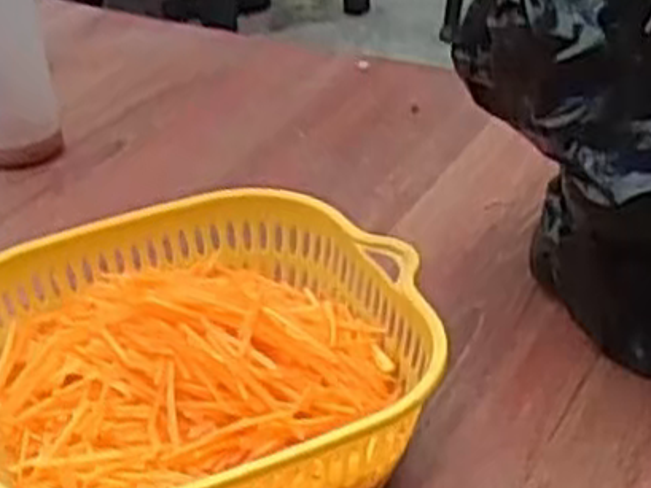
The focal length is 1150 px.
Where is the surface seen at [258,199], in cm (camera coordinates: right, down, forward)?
(-2.9, -1.9, 50.2)

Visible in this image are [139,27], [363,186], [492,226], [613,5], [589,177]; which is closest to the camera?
[589,177]

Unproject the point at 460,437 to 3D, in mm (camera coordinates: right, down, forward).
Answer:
(54, 78, 462)

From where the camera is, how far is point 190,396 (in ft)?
1.347

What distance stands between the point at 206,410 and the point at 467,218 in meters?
0.236

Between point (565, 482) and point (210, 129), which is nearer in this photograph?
point (565, 482)

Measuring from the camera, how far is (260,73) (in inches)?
31.43

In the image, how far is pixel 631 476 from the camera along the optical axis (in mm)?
438

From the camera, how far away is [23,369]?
1.516 ft

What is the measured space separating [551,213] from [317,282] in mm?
102

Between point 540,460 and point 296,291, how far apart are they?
0.403 ft

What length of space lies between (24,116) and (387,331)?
340 millimetres

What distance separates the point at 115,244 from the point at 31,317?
1.79 inches

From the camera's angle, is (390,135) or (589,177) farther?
(390,135)

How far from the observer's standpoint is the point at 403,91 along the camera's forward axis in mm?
749

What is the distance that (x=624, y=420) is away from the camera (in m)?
0.463

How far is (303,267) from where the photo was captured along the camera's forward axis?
49.9 centimetres

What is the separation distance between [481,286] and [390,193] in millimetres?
109

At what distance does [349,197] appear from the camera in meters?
0.667

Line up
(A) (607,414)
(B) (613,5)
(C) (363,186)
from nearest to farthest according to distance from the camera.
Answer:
(A) (607,414) < (B) (613,5) < (C) (363,186)

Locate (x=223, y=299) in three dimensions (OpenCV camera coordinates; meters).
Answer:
(-0.037, 0.020, 0.424)

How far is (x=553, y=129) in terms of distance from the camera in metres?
0.418

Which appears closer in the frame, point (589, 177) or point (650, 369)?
point (589, 177)
